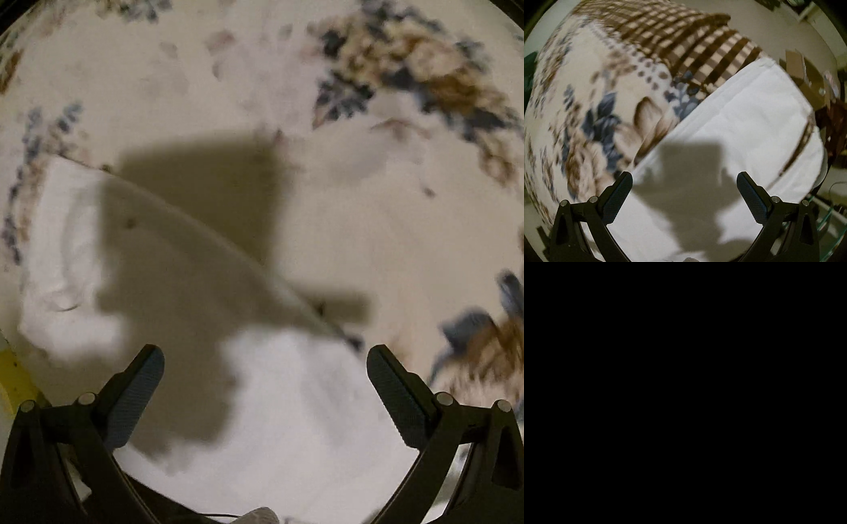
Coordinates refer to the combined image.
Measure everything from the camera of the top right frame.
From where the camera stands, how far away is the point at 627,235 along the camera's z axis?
11.3 cm

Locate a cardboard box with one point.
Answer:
(802, 68)

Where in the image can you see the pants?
(756, 112)
